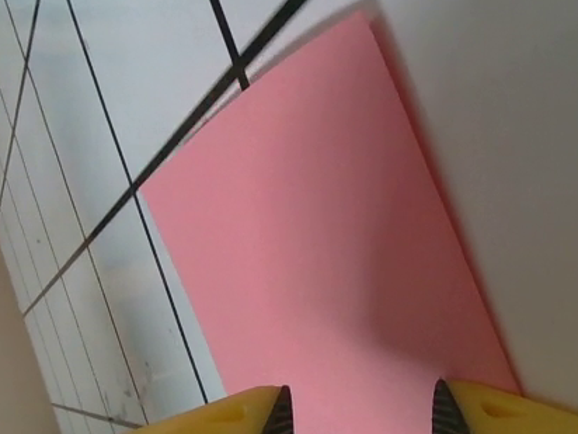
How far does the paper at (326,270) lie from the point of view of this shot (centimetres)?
11.5
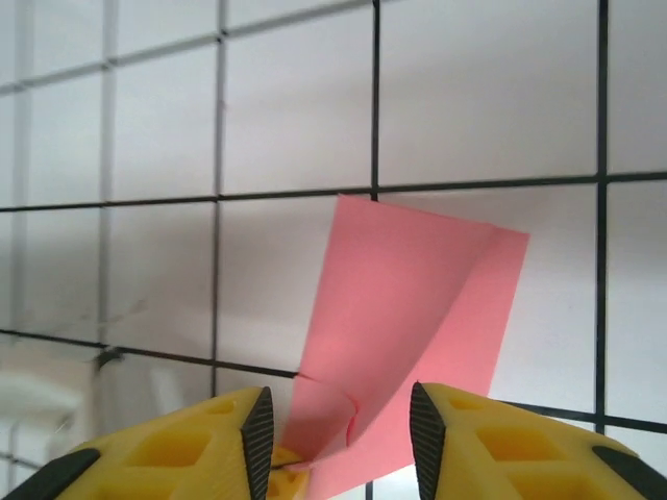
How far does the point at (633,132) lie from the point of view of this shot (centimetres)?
16.7
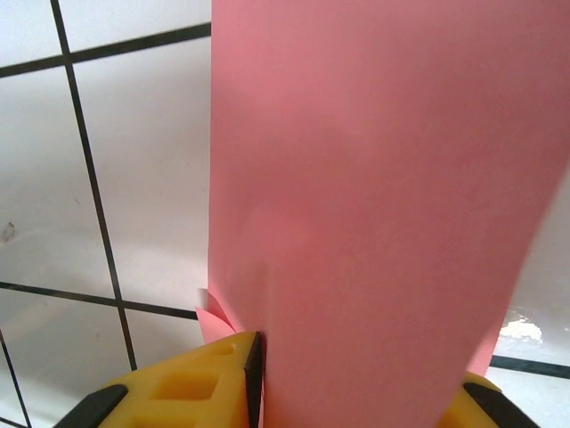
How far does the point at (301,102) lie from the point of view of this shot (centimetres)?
9.8
